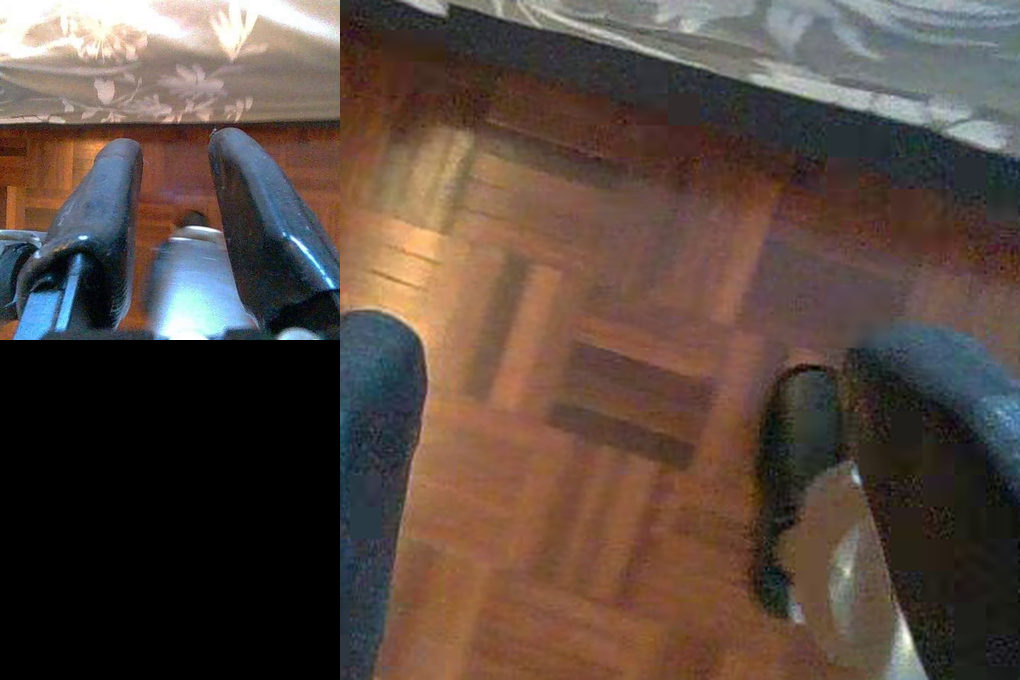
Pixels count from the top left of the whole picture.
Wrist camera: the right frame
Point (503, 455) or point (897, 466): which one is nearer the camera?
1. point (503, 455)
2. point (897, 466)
2.
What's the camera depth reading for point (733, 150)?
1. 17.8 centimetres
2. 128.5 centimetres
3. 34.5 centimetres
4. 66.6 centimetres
4.
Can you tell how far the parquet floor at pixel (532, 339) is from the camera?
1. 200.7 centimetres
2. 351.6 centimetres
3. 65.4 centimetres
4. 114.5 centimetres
3.
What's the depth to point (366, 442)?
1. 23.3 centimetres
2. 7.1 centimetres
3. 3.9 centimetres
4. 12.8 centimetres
2.
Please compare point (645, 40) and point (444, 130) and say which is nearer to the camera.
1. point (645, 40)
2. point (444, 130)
1.
